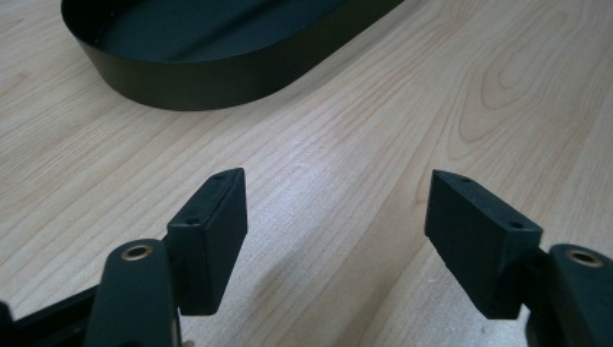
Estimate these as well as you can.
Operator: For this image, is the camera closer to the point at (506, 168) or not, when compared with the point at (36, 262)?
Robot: no
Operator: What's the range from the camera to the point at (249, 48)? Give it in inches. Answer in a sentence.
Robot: From the viewpoint of this photo, the point at (249, 48) is 7.8 in away.
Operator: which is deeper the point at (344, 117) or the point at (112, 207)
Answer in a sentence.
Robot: Of the point at (344, 117) and the point at (112, 207), the one with the larger depth is the point at (344, 117).
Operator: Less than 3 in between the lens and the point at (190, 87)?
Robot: no
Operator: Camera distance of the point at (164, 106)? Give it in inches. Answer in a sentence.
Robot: From where the picture was taken, the point at (164, 106) is about 6.6 in away.
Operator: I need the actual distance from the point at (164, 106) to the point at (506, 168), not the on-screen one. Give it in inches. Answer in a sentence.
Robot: The distance of the point at (164, 106) from the point at (506, 168) is about 6.9 in.
